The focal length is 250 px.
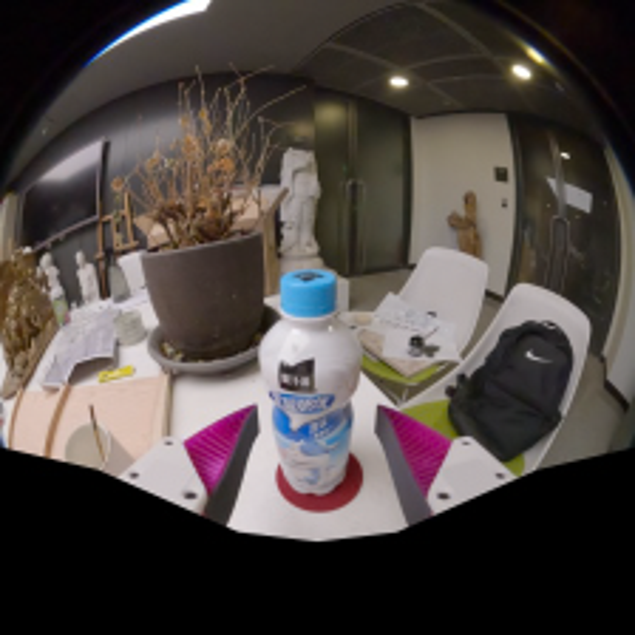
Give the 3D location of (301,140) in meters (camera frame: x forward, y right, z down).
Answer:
(2.193, -0.187, -1.915)

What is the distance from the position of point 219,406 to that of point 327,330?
0.870ft

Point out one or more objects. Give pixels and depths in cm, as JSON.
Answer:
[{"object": "red coaster", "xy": [318, 500], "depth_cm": 19.0}, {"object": "black backpack", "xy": [517, 386], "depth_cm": 47.0}, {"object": "bottle", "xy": [310, 392], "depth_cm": 11.9}, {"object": "small plant", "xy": [202, 188], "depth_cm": 36.3}]

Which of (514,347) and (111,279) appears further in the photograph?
(111,279)

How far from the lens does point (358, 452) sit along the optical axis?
9.79 inches

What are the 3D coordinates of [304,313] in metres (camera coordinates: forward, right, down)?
(0.113, -0.007, -0.001)

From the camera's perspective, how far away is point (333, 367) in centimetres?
11.9

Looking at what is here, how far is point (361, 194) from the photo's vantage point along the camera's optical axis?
118.70 inches

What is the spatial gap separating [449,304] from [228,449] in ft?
3.658

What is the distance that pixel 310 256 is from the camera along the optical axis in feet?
7.125

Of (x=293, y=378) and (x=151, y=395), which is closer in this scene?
(x=293, y=378)

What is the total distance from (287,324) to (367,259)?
351.9 cm

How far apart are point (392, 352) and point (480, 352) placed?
13.09 inches

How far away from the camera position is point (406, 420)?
122 mm

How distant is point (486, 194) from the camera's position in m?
2.468

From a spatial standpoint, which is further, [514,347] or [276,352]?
[514,347]

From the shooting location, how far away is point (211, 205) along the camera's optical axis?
338 millimetres

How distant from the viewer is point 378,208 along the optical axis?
324.8 centimetres
